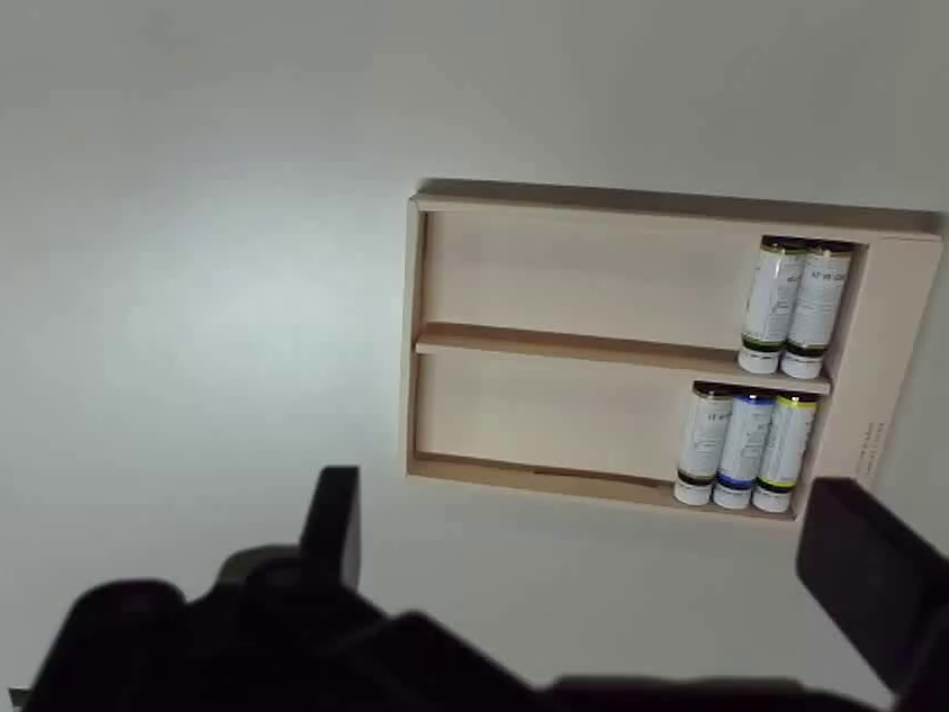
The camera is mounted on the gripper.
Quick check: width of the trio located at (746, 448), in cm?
7.1 cm, roughly.

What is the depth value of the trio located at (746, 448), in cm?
That's 50.2 cm.

